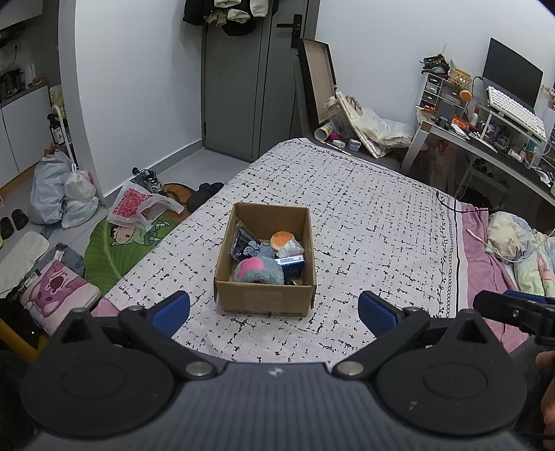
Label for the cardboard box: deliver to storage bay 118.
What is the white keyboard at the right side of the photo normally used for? Typing on a computer
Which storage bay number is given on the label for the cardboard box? The label gives storage bay 118.
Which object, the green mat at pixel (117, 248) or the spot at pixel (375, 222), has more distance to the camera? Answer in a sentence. That's the green mat.
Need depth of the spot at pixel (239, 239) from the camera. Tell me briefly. About 0.493 metres from the camera.
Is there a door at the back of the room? Yes, there is a door at the back of the room.
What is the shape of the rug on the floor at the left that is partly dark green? Round
